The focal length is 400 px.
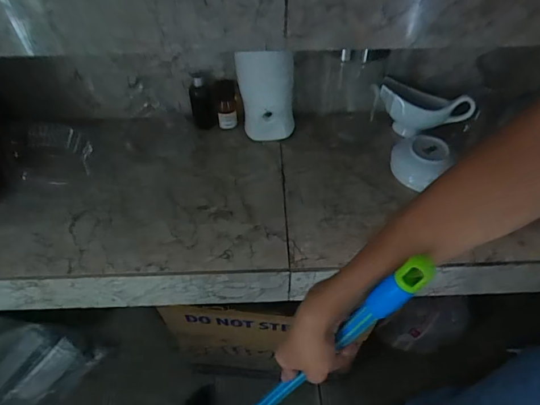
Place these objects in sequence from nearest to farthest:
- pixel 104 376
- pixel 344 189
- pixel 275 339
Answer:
pixel 344 189 → pixel 275 339 → pixel 104 376

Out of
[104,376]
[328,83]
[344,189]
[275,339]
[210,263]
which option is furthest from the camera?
[104,376]

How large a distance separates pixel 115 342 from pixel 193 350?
0.35 m

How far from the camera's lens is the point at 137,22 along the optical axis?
0.41 m

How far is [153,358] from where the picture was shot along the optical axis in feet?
4.09

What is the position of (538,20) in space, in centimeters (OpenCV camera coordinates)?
(29.0, -19.7, 43.1)

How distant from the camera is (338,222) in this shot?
1.813 feet

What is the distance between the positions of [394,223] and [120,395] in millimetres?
1133

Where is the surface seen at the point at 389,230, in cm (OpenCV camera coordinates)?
(10.2, 2.4, 34.0)

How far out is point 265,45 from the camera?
0.45 metres

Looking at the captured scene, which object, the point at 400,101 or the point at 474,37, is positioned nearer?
the point at 474,37

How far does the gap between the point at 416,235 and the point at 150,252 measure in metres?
0.34

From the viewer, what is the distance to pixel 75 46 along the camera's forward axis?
1.435 ft

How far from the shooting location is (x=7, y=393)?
3.406 ft

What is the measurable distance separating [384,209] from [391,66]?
0.781 feet

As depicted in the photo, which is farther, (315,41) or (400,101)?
(400,101)

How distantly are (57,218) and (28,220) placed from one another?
3.7cm

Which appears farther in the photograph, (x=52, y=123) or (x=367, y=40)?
(x=52, y=123)

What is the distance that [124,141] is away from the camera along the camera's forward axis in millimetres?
646

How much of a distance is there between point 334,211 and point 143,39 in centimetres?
32.5

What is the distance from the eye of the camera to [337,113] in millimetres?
704

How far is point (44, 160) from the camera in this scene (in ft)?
1.96

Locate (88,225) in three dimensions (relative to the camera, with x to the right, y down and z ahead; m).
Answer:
(-0.250, 0.032, 0.550)
